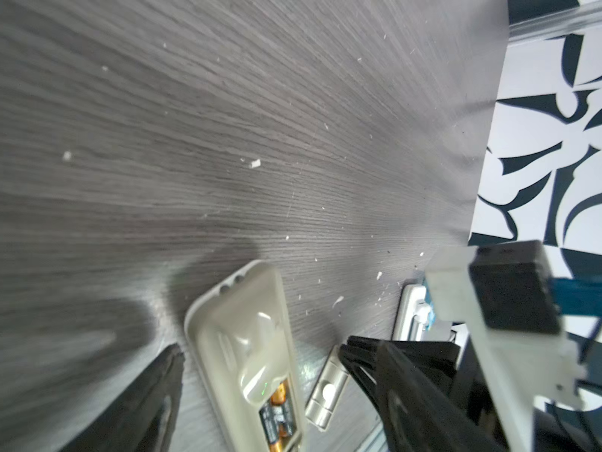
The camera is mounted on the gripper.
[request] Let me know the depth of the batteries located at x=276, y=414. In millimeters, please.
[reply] 136
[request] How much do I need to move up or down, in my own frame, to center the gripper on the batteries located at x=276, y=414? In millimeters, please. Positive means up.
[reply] -62
